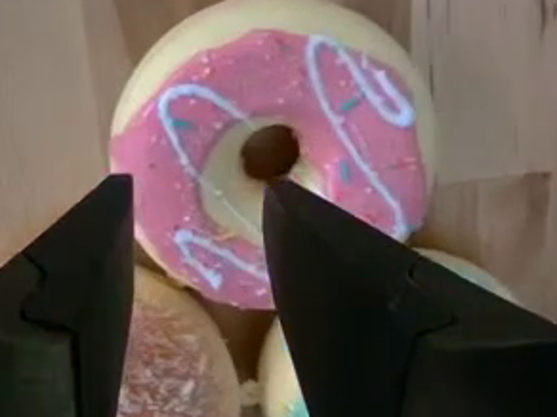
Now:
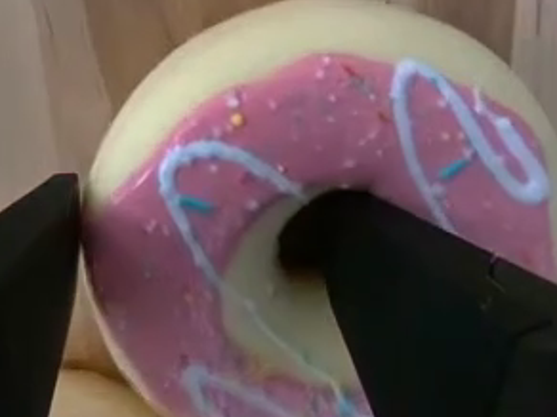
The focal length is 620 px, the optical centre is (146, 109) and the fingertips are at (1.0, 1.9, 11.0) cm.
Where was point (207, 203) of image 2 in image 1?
[189, 124]
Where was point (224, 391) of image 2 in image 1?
[203, 247]
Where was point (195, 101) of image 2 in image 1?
[182, 59]
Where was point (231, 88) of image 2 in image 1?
[204, 51]
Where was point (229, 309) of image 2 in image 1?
[205, 194]
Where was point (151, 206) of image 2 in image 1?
[154, 126]
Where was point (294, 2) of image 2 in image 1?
out of view
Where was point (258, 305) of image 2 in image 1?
[225, 192]
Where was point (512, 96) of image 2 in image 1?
[391, 57]
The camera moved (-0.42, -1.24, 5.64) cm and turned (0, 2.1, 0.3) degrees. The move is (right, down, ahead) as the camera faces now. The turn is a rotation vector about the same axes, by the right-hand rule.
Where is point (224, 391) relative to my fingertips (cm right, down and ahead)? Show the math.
Match in image 1: (203, 247)
Lens distortion: small
With the camera's turn undone = (203, 247) rotated by (0, -2.1, -0.3) degrees = (181, 246)
Shift in y = 246 − 391 = -145 px
Pixels from centre = 246 − 109 = 137 px
Depth = (focal length × move down − pixels from centre × move ahead) / shift = (620 × (-1.24) − 137 × 5.64) / (-145) = (-768.8 − 772.68) / (-145) = -1541.48 / (-145) = 10.6 cm
Right of the camera = (x − centre x) × depth / focal length = (224 − 146) × 10.6 / 620 = 1.3 cm
Down from the camera = (y − centre y) × depth / focal length = (391 − 109) × 10.6 / 620 = 4.8 cm
From the fingertips = (right, down, depth) − fingertips = (1.3, 4.8, 10.6) − (1.0, 1.9, 11.0) = (0.3, 2.9, -0.4) cm
Between the fingers? no
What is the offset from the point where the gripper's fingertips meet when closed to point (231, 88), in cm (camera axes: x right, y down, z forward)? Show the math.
Match in image 1: (204, 51)
Lens distortion: small
With the camera's turn undone = (204, 51) rotated by (0, -2.1, -0.3) degrees = (181, 51)
Shift in x = 181 − 231 = -50 px
Pixels from centre = 181 − 146 = 35 px
Depth = (focal length × move right − pixels from centre × move ahead) / shift = (620 × (-0.42) − 35 × 5.64) / (-50) = (-260.4 − 197.4) / (-50) = -457.8 / (-50) = 9.2 cm
Right of the camera = (x − centre x) × depth / focal length = (231 − 146) × 9.2 / 620 = 1.3 cm
Down from the camera = (y − centre y) × depth / focal length = (88 − 109) × 9.2 / 620 = -0.3 cm
From the fingertips = (right, down, depth) − fingertips = (1.3, -0.3, 9.2) − (1.0, 1.9, 11.0) = (0.3, -2.2, -1.8) cm
Between the fingers? no
